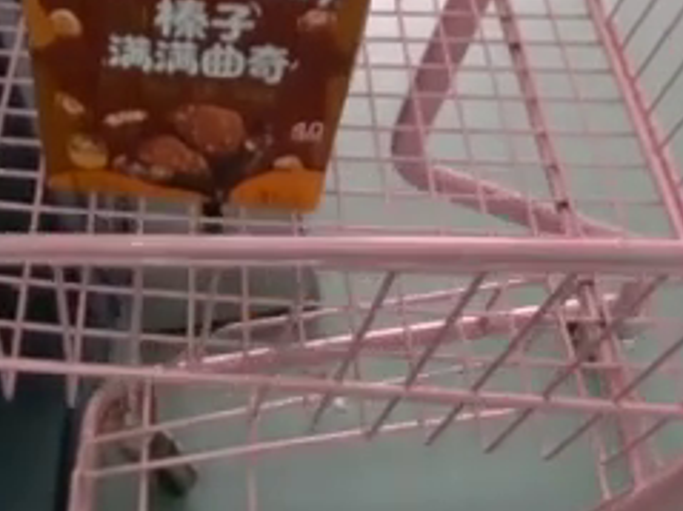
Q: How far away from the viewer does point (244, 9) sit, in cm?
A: Close to 35.6 cm.
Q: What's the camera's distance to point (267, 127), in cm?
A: Roughly 41.5 cm from the viewpoint.
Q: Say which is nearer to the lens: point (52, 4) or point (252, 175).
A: point (52, 4)
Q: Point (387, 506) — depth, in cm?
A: About 104.4 cm from the camera.
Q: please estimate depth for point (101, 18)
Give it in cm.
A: Its depth is about 35.7 cm.
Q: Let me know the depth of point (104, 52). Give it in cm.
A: Looks like 37.2 cm.
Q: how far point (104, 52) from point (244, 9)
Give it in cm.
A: 6.3 cm or so.
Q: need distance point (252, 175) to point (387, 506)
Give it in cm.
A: Looks like 68.4 cm.
